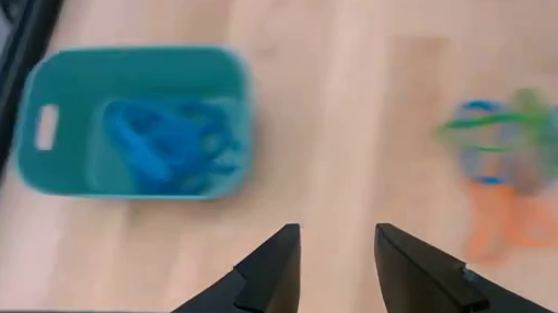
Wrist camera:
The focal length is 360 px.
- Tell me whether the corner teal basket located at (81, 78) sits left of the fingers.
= yes
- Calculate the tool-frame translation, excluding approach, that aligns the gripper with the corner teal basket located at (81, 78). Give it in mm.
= 183 left, 40 up
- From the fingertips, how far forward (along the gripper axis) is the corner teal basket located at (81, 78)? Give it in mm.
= 182
